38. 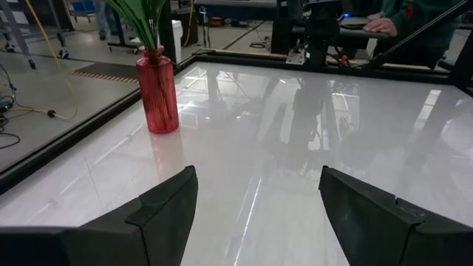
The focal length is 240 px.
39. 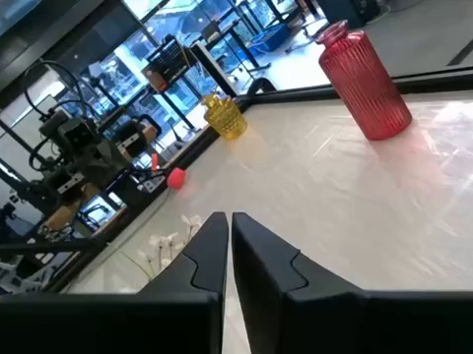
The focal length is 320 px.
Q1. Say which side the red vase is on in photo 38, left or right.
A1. Left.

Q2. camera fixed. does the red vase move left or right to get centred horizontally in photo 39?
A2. Left.

